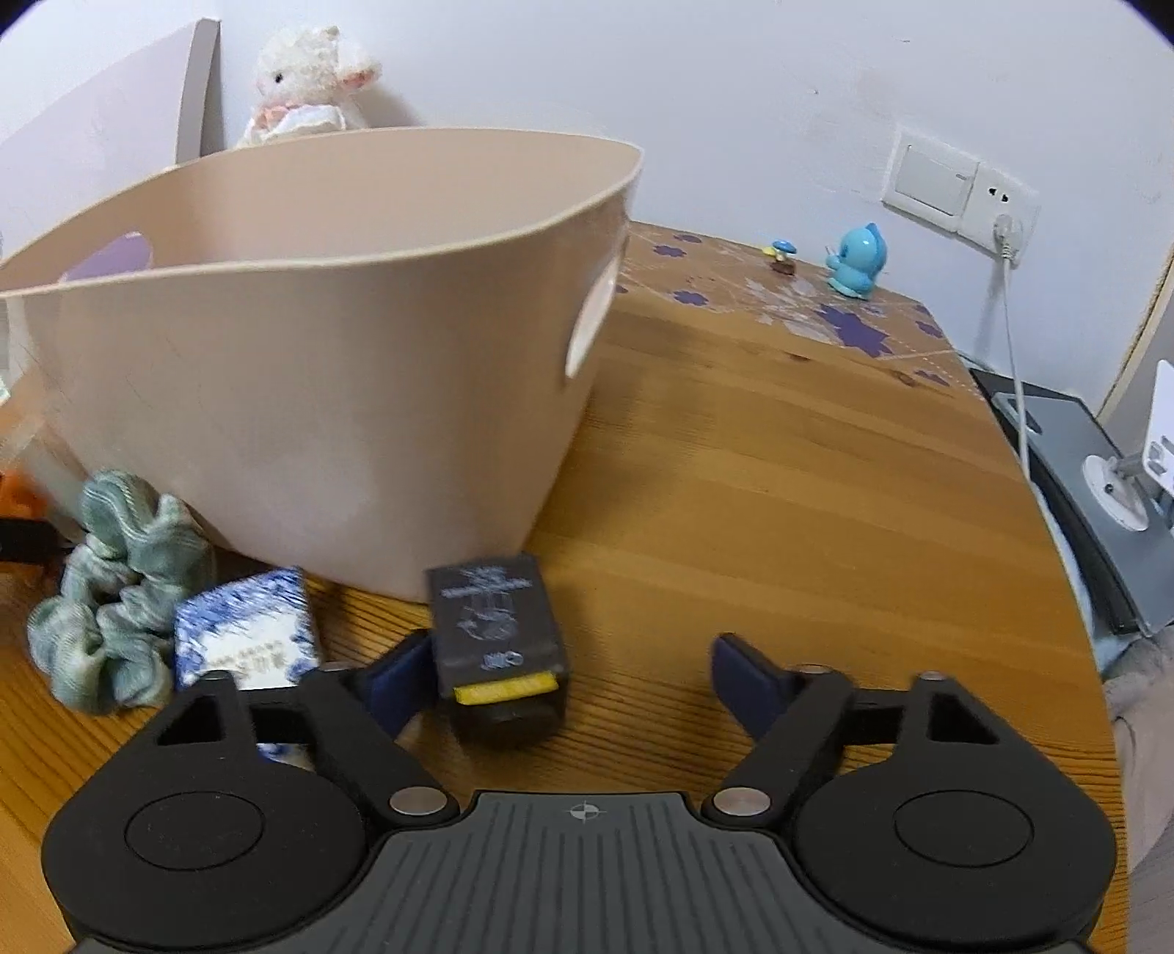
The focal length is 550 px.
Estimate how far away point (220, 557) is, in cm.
16.7
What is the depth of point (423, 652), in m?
0.124
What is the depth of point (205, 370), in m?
0.093
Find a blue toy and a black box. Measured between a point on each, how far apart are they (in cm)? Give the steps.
Blue toy: at (855, 261), depth ≈ 39.0 cm
Black box: at (499, 630), depth ≈ 13.0 cm
Offset in the image plane ≈ 34.9 cm
Depth offset = 39.0 - 13.0 = 26.0 cm
Total distance = √(offset in the image plane² + depth offset²) = √(34.9² + 26.0²) = 43.5 cm
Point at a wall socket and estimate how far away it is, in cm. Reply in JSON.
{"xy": [998, 209], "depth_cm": 35.8}
